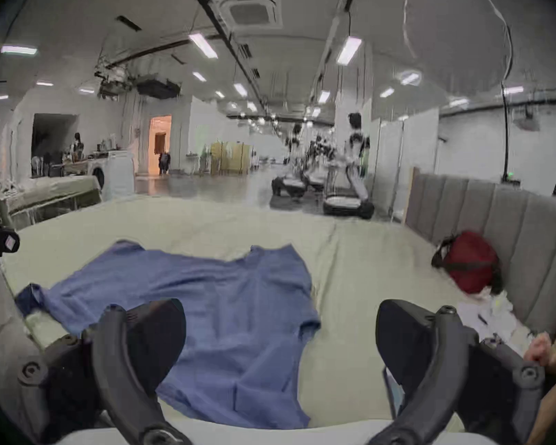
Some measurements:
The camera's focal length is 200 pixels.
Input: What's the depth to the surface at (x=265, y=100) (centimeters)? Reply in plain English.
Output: The distance between the lens and the surface at (x=265, y=100) is 732.5 cm.
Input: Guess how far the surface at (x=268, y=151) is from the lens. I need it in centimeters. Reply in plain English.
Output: The surface at (x=268, y=151) sits 767.2 cm from the camera.
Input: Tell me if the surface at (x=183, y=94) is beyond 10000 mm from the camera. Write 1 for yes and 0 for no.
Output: 0
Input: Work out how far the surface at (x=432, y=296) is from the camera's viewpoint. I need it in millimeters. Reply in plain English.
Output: The depth of the surface at (x=432, y=296) is 412 mm.
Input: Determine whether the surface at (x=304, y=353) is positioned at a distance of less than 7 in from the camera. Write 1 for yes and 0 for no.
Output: 0
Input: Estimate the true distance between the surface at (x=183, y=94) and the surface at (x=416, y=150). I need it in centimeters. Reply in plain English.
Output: The vector from the surface at (x=183, y=94) to the surface at (x=416, y=150) has a length of 786.7 cm.
